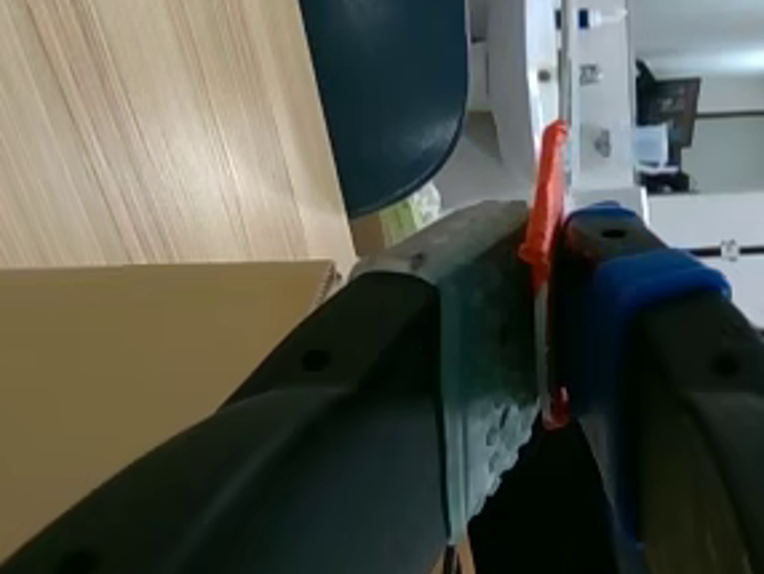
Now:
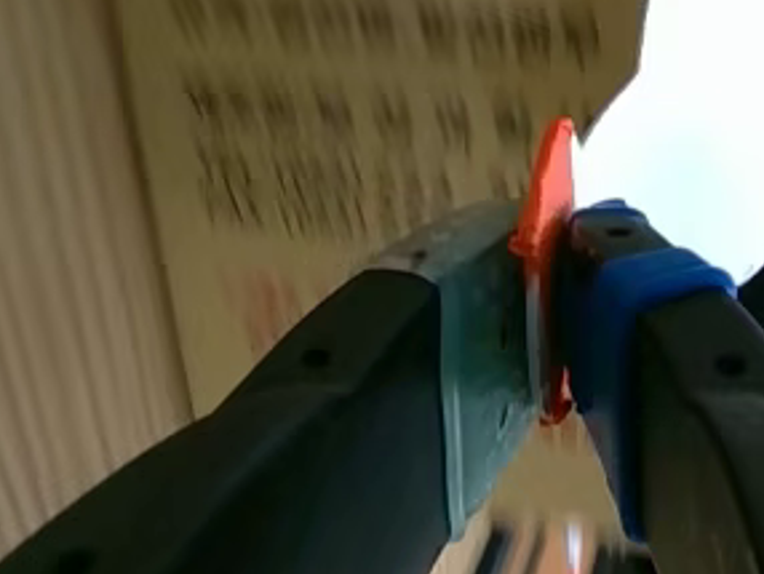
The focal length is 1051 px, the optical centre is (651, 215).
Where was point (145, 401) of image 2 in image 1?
out of view
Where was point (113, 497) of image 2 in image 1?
on the gripper
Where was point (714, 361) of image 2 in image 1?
on the gripper
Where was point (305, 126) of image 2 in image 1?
out of view
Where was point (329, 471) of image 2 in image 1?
on the gripper
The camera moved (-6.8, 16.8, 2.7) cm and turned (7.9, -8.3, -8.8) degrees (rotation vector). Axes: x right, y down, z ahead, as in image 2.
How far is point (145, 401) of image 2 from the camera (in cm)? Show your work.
Same point in image 1: out of view, so can't triangulate
Estimated depth ≈ 19.6 cm
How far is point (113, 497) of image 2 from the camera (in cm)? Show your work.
Same point in image 1: it moves with the camera, so can't triangulate
Estimated depth ≈ 6.4 cm
